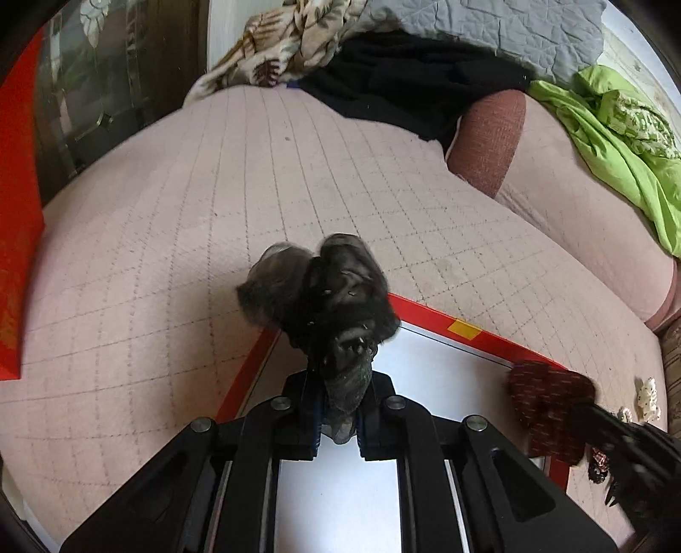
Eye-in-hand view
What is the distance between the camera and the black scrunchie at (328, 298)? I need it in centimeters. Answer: 9
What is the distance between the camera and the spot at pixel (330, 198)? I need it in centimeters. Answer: 27
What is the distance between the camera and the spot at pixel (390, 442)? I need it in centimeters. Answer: 7
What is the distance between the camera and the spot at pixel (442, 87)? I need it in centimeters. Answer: 34
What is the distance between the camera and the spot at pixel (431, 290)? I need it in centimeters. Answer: 23
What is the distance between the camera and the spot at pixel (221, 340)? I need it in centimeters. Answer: 16
